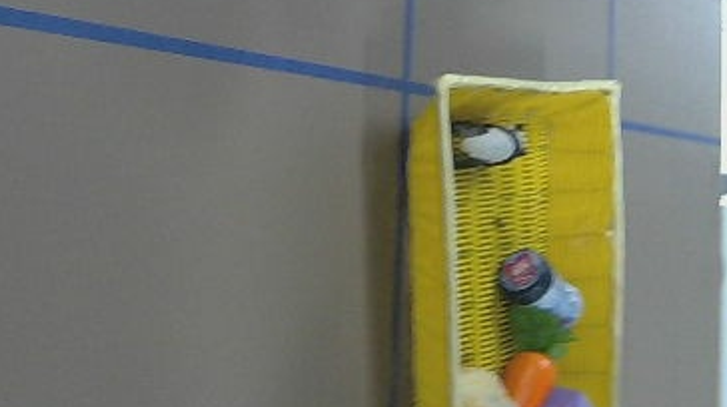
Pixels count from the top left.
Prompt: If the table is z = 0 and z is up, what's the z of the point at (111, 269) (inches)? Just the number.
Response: 0.0

